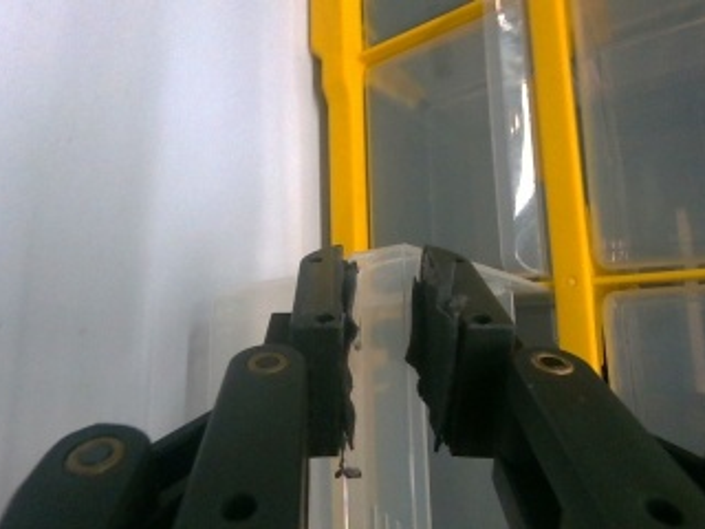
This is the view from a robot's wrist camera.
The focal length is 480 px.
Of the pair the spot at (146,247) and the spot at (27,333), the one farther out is the spot at (146,247).
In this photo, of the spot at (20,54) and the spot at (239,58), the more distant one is the spot at (239,58).
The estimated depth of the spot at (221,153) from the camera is 195 mm.
